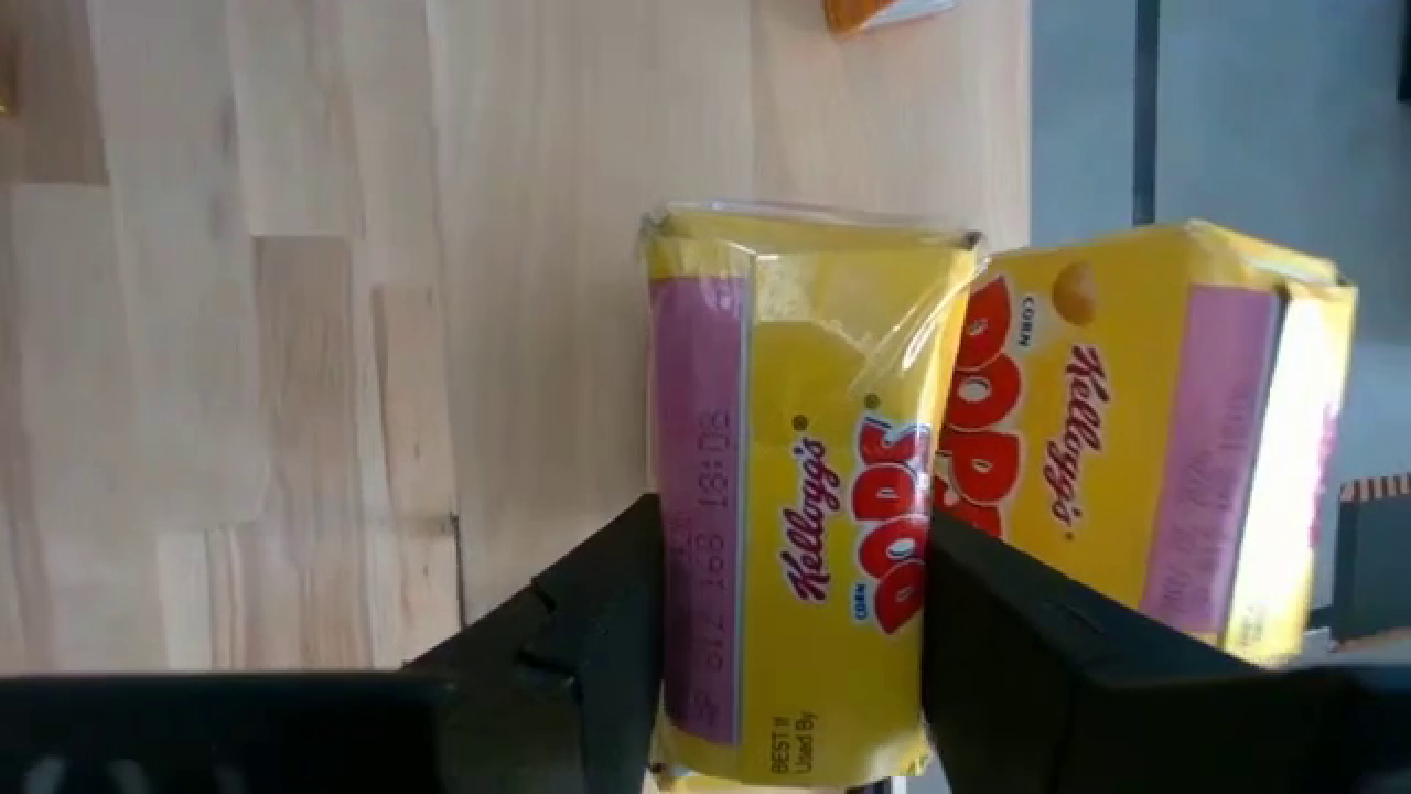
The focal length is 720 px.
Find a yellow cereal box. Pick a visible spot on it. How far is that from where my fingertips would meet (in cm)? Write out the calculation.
Where the fingertips would meet: pixel (787, 519), depth ~ 10.9 cm
Yellow cereal box: pixel (805, 296), depth ~ 8.0 cm
Forward = object depth - fingertip depth = 8.0 - 10.9 = -2.9 cm
Right of the fingertips ~ -0.1 cm
Down from the fingertips ~ -3.0 cm
Straight-line distance = sqrt(forward**2 + right**2 + down**2) = sqrt((-2.9)**2 + (-0.1)**2 + (-3.0)**2) = 4.2 cm
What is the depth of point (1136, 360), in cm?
12.2
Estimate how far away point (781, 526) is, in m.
0.079
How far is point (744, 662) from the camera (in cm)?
8.1
